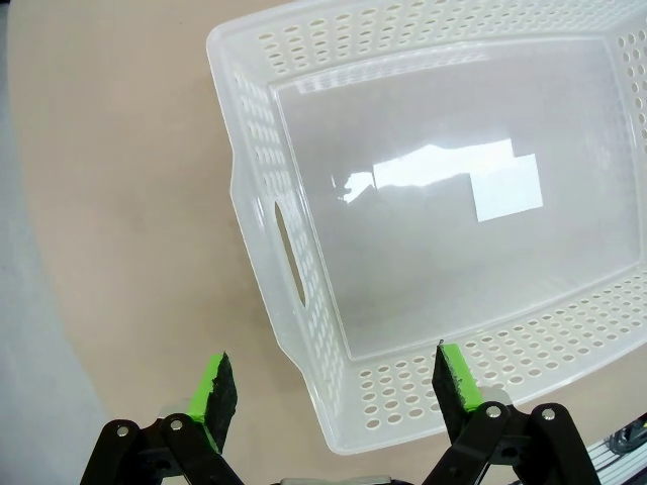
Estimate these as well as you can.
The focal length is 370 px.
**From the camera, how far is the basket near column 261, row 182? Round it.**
roughly 15 centimeters

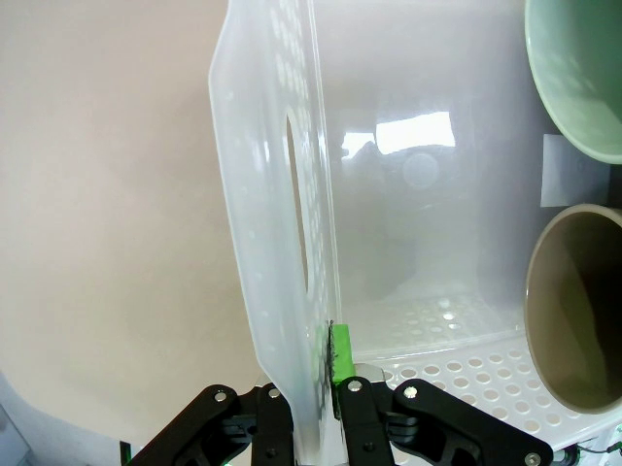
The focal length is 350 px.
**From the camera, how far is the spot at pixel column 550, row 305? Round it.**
roughly 16 centimeters

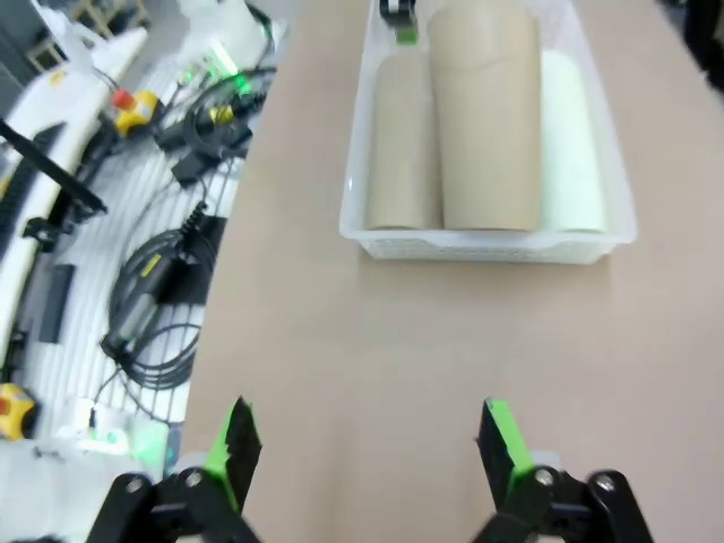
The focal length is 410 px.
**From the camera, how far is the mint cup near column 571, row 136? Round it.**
roughly 26 centimeters

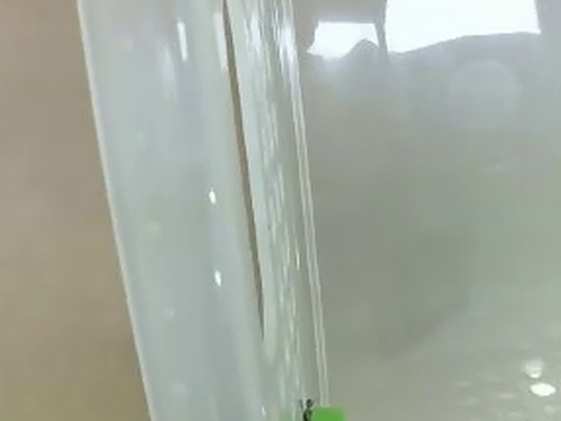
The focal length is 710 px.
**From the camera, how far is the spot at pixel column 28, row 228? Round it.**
roughly 19 centimeters

